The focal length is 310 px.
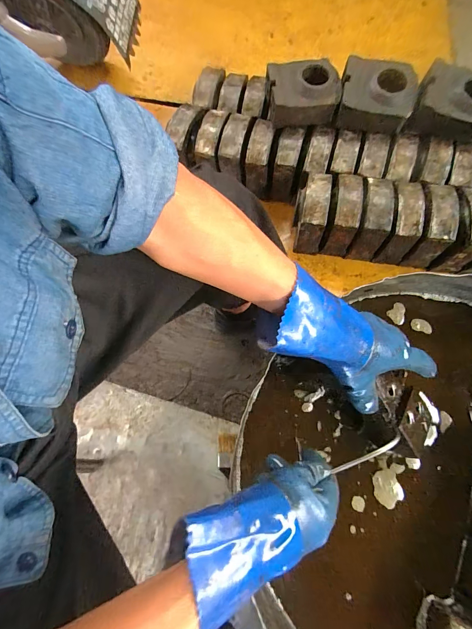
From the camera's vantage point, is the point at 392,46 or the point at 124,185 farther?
the point at 392,46

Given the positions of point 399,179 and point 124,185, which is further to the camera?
point 399,179

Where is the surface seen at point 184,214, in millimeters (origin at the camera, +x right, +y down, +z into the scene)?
(-47, -90, 275)

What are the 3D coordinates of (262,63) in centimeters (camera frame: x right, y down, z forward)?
(10.6, -102.2, 124.2)

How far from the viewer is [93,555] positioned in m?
0.385

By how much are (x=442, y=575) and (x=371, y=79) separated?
1.014 m

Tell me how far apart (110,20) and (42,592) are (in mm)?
1427

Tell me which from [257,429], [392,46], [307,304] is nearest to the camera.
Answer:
[307,304]

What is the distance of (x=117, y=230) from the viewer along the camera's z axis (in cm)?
25.5

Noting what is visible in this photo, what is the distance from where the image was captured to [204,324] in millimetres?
871

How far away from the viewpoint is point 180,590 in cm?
25.1

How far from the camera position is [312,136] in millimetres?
827

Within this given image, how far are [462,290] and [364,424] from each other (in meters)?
0.266

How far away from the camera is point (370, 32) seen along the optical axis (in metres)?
1.135

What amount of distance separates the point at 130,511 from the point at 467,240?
105.2 centimetres

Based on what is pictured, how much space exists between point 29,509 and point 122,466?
1.556 ft

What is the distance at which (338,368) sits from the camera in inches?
13.67

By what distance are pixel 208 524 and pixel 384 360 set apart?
9.90 inches

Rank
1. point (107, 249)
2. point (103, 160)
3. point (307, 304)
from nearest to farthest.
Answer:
point (103, 160)
point (107, 249)
point (307, 304)

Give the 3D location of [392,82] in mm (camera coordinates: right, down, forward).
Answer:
(395, -583, 767)

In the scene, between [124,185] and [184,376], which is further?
[184,376]

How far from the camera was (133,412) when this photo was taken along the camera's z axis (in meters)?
0.800

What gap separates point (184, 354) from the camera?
85.6 cm
